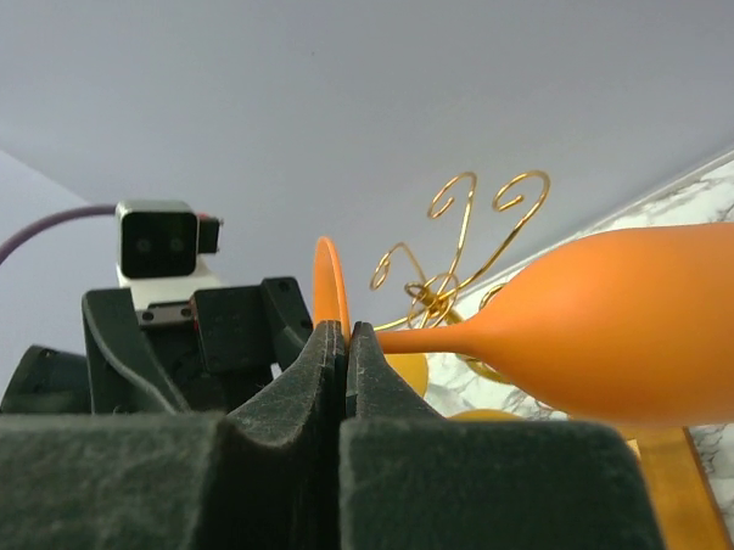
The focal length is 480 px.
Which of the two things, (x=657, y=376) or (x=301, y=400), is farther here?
(x=657, y=376)

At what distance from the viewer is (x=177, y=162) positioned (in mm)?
834

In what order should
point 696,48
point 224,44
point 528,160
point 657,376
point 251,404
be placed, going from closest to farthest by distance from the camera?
1. point 251,404
2. point 657,376
3. point 696,48
4. point 224,44
5. point 528,160

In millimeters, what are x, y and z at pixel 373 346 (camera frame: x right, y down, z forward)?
(1, 18, 120)

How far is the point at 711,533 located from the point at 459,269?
567mm

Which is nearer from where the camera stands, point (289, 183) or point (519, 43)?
point (519, 43)

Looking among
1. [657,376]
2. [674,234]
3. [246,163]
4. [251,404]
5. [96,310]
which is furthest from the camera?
[246,163]

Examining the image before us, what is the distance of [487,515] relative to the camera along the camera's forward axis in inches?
1.17

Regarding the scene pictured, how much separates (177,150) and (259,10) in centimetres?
30.2

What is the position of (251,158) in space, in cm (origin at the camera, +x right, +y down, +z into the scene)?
(-19.4, -19.5, 79.9)

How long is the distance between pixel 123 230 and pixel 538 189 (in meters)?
0.640

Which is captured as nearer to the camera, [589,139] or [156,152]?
[589,139]

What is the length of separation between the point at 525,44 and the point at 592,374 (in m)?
0.557

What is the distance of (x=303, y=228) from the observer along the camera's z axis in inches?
35.48

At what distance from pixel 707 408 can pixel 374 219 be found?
0.722 metres

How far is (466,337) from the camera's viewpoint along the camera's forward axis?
0.169 m

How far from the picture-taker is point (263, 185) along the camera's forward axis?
83.7 cm

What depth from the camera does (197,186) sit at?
2.846 ft

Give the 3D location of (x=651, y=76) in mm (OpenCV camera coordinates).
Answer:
(358, -250, 592)

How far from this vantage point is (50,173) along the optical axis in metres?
0.909

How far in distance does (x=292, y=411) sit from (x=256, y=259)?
3.092 feet

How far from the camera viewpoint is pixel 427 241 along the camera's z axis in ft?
2.853

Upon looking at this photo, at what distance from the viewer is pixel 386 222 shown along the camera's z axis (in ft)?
2.792
